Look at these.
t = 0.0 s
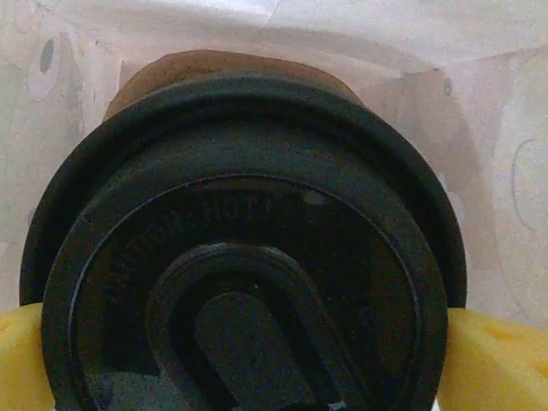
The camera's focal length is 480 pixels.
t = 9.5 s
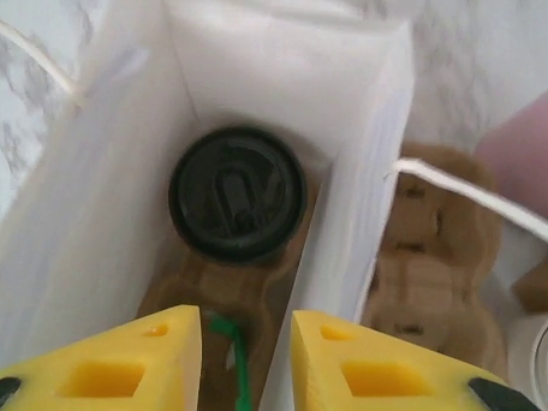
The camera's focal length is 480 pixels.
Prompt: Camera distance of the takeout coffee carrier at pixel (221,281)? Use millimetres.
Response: 369

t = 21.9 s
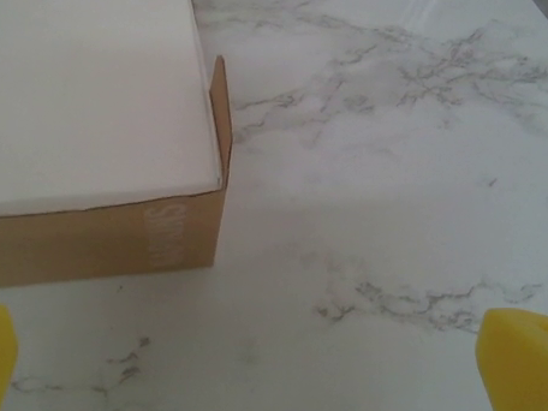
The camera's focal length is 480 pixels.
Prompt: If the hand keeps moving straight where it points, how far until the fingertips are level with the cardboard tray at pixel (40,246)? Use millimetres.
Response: 51

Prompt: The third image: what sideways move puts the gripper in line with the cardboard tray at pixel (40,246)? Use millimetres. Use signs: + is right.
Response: -65

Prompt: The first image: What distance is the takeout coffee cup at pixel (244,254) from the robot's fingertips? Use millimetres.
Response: 28

